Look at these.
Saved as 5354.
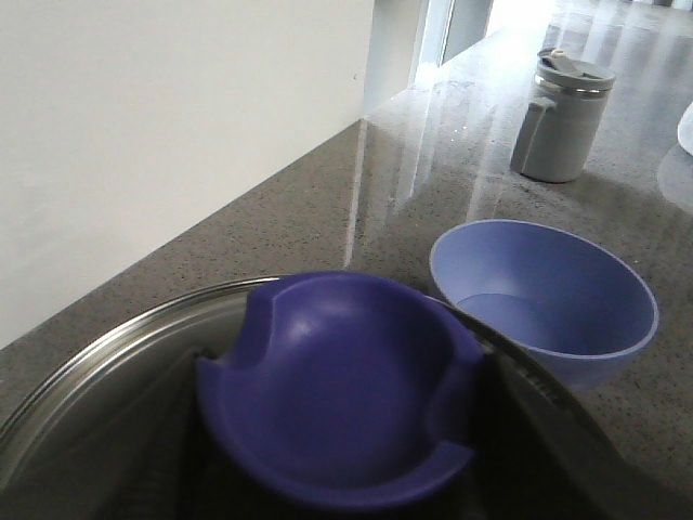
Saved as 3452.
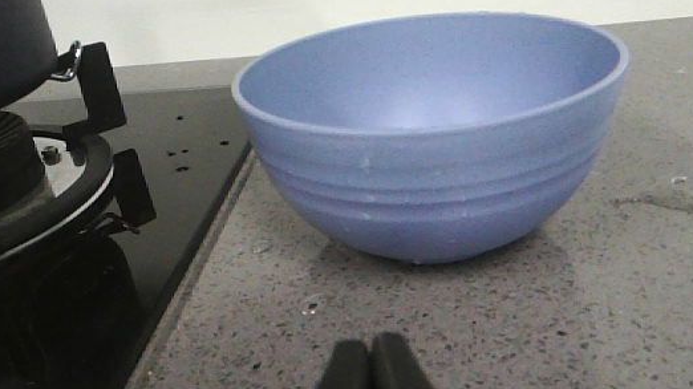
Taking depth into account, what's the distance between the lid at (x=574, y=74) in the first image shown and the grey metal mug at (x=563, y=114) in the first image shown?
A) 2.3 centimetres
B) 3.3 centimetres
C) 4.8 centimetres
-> C
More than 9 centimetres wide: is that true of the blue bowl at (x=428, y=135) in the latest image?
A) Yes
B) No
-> A
